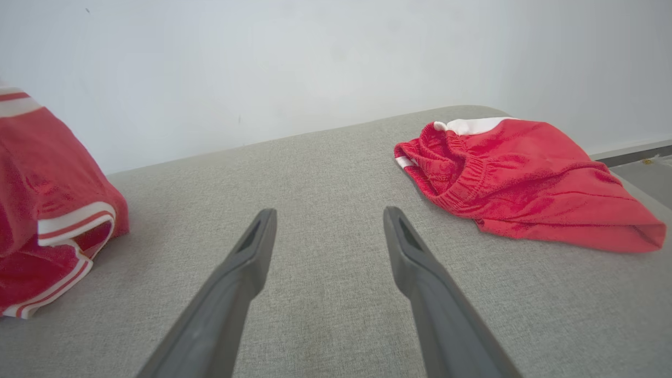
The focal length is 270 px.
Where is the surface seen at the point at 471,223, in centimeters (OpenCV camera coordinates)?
(11.6, 2.9, 22.3)

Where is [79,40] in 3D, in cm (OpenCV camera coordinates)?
(-47.2, -27.4, 48.6)

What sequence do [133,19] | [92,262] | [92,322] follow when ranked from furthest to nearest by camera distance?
[133,19]
[92,262]
[92,322]

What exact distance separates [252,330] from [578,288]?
0.225 m

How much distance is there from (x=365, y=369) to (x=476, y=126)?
0.265 metres

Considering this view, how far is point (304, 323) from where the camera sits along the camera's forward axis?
17.6 cm

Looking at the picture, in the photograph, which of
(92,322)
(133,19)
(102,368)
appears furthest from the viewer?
(133,19)

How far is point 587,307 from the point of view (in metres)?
0.159

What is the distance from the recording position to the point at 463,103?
2.015 ft

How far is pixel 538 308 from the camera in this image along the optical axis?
0.536 ft

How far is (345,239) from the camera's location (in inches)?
8.96

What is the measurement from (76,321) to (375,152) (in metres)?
0.335

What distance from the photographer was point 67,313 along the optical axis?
20.5 centimetres

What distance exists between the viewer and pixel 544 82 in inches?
23.74

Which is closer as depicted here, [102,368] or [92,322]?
[102,368]

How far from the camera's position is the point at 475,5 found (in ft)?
1.705

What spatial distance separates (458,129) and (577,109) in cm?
59.9

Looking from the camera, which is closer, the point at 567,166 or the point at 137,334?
the point at 137,334

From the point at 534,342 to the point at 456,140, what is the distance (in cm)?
18.4

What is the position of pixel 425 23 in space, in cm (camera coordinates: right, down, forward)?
(17.4, -32.2, 53.0)

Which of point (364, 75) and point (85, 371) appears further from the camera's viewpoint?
point (364, 75)

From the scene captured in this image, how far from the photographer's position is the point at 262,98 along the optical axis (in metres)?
0.574

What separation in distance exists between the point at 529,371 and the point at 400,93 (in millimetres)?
552
